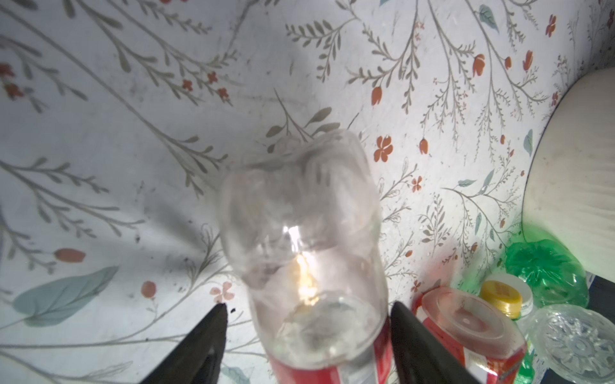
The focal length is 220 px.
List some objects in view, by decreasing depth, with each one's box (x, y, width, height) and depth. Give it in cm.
- green plastic bottle: [505, 239, 84, 69]; 22.5 cm
- yellow bottle cap: [480, 281, 42, 38]; 19.6 cm
- red plastic container: [414, 287, 113, 97]; 15.7 cm

